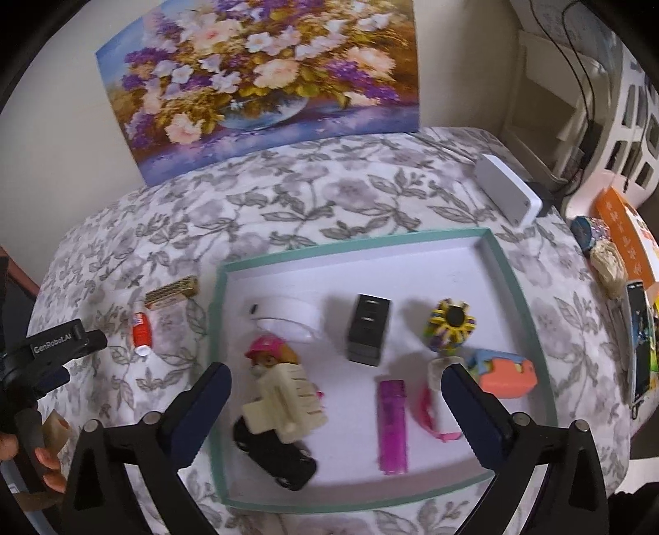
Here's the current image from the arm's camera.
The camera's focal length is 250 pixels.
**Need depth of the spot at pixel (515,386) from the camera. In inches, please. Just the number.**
6.1

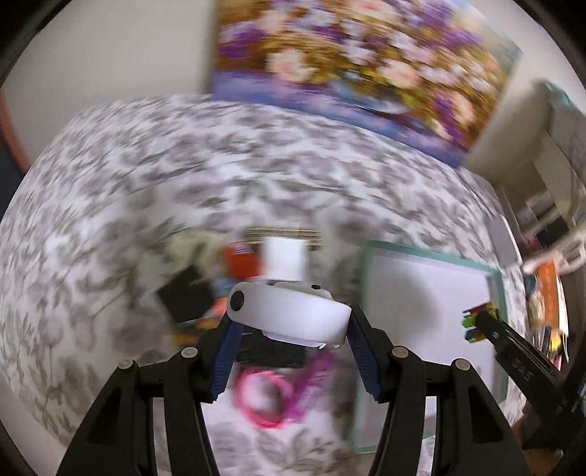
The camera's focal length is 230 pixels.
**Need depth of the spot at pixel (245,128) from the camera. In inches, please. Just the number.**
13.4

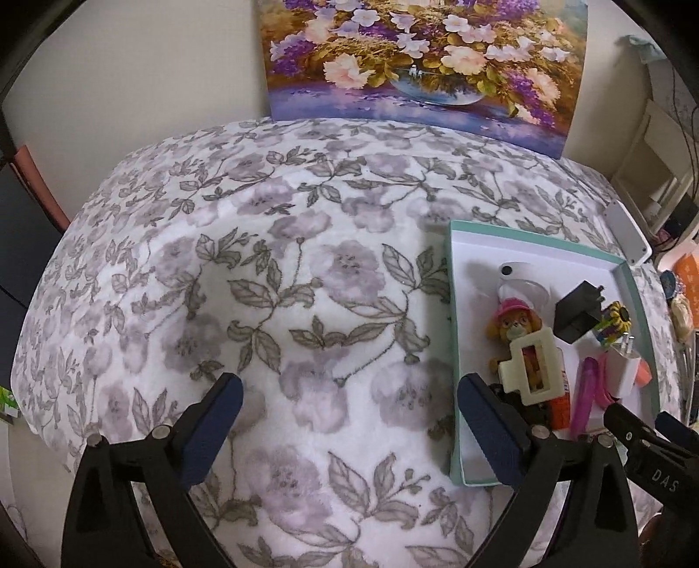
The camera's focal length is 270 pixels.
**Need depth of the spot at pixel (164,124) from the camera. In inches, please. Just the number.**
17.9

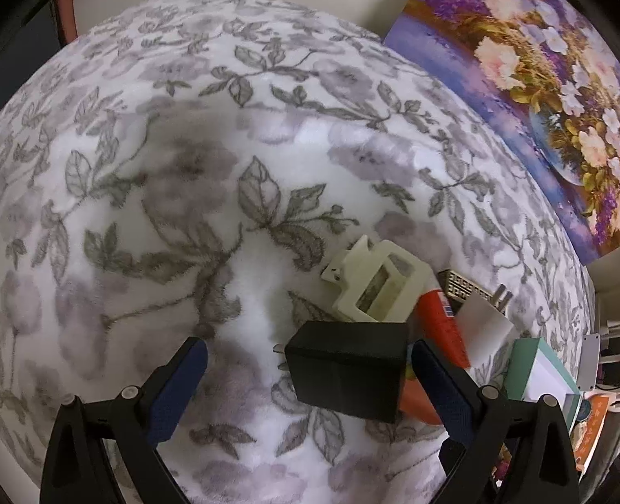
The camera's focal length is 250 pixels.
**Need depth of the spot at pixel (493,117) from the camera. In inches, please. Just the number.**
10.4

